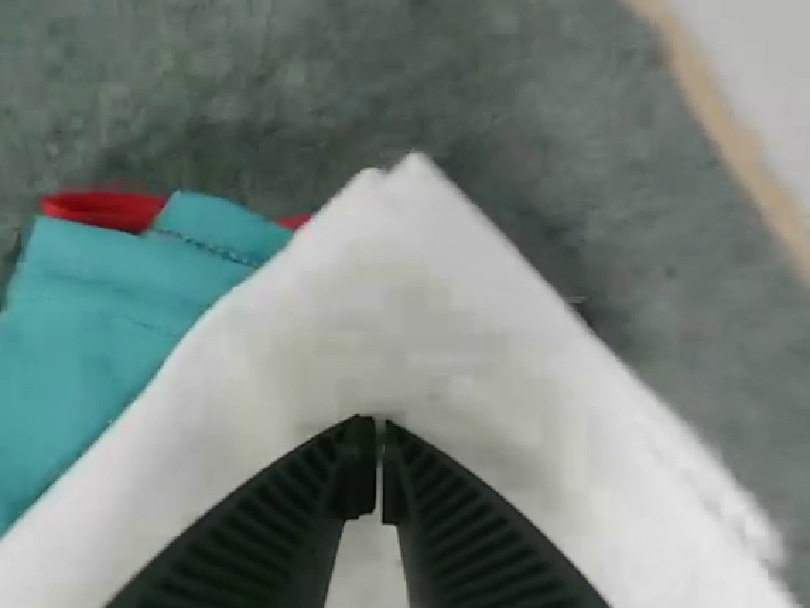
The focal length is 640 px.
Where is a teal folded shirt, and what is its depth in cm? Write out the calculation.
Pixel: (82, 318)
Edge pixels: (6, 295), (123, 408)
Size in pixels = √((123 - 6)² + (408 - 295)²) = 163 px
True size ≈ 3.4 cm
Depth = focal length · true size / size in pixels = 640 · 3.4 / 163 = 13.3 cm
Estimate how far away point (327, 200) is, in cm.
21.7
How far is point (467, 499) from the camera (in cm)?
10.8
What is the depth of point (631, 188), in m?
0.245
